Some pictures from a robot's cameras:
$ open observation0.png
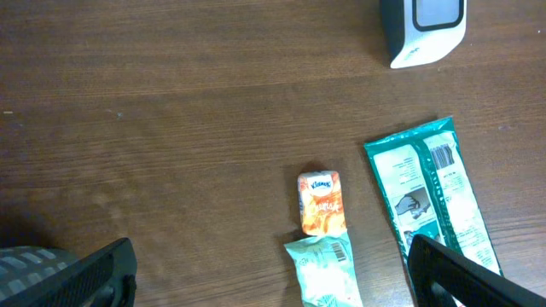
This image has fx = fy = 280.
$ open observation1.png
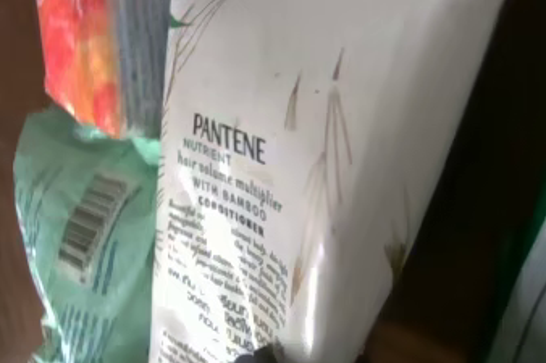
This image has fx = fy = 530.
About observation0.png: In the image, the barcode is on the right.
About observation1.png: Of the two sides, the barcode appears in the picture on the left.
